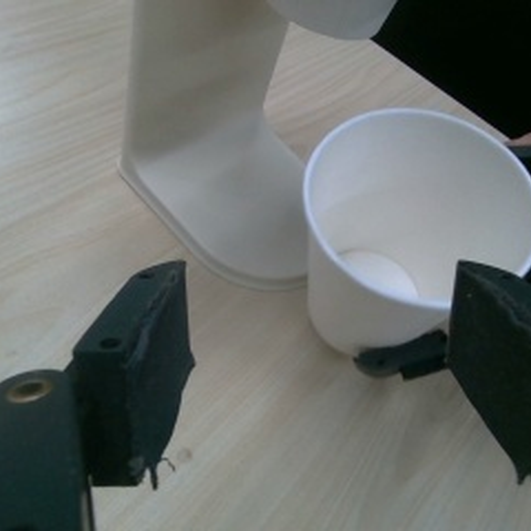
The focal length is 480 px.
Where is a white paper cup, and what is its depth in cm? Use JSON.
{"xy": [423, 198], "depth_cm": 22.1}
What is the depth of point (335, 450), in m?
0.225
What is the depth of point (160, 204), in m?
0.264
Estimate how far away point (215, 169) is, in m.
0.288
